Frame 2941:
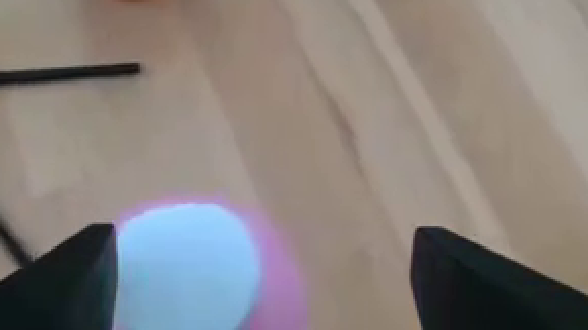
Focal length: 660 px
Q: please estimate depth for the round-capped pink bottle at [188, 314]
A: Approx. 11.1 cm
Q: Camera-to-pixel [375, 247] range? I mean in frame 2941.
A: Approx. 28.9 cm
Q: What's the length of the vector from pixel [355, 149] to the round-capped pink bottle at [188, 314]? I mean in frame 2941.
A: Approx. 20.2 cm
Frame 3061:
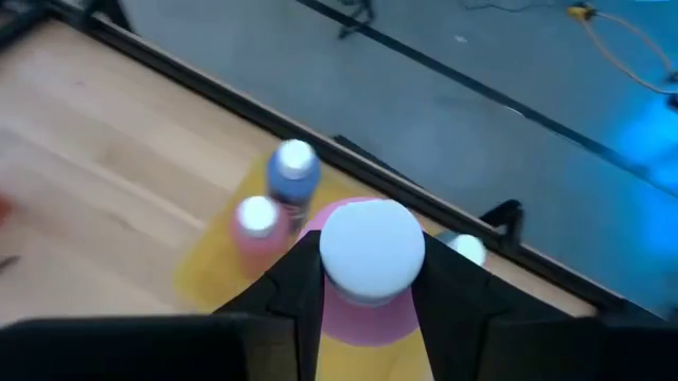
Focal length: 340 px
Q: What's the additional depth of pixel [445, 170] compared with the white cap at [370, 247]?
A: Approx. 144.4 cm
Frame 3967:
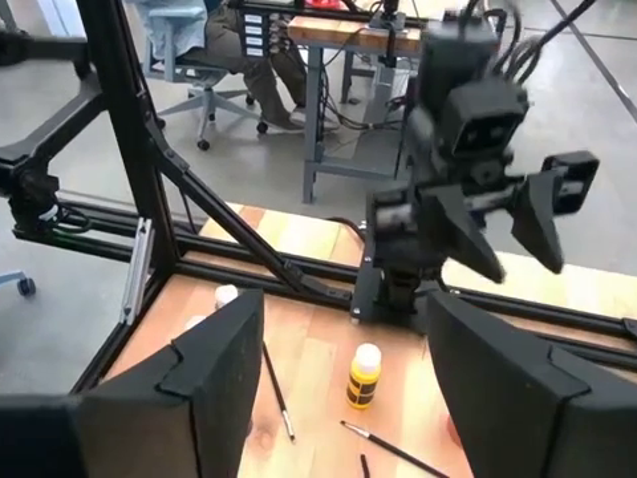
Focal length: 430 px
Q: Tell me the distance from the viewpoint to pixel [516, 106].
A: Approx. 31.6 cm
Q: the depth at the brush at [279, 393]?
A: Approx. 53.9 cm
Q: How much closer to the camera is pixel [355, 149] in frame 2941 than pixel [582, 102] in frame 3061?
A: 157.6 cm
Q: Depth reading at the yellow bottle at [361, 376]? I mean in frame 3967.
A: Approx. 48.4 cm
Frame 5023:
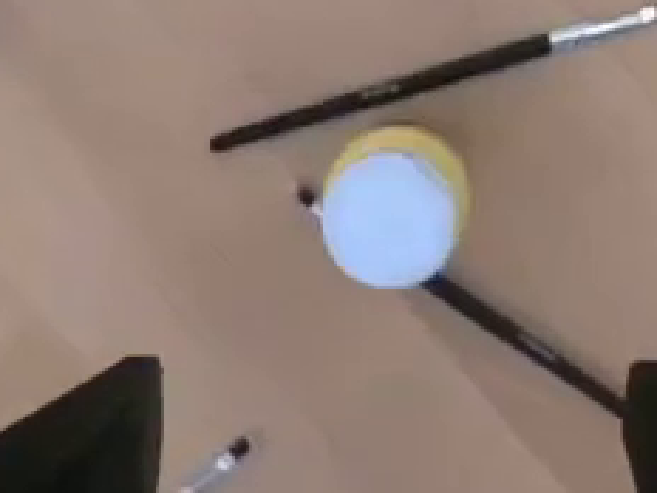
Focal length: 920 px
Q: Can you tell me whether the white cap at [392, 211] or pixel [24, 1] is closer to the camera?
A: The white cap at [392, 211]
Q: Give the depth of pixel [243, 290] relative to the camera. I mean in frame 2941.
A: Approx. 11.3 cm
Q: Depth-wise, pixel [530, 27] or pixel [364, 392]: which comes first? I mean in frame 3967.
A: Pixel [364, 392]
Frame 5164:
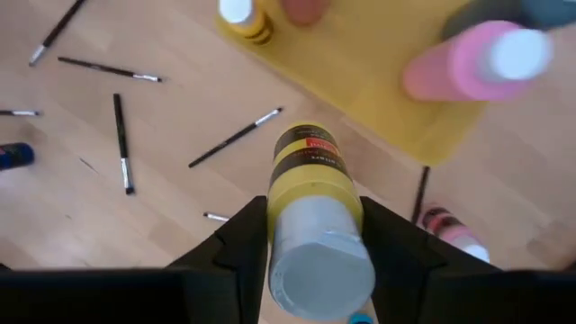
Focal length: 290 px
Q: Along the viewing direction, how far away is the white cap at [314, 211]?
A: Approx. 8.1 cm
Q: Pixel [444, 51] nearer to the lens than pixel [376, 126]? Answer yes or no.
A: Yes
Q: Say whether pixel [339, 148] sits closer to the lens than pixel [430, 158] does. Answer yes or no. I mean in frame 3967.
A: No
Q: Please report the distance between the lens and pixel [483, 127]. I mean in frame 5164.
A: Approx. 31.7 cm
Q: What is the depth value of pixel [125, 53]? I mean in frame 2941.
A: Approx. 31.1 cm
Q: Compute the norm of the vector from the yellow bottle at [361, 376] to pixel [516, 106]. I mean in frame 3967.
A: Approx. 31.7 cm
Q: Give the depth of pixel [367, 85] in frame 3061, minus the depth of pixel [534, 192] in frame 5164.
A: 131.2 cm
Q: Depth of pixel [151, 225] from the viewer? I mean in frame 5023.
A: Approx. 29.1 cm
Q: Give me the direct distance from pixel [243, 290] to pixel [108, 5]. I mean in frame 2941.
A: Approx. 24.6 cm
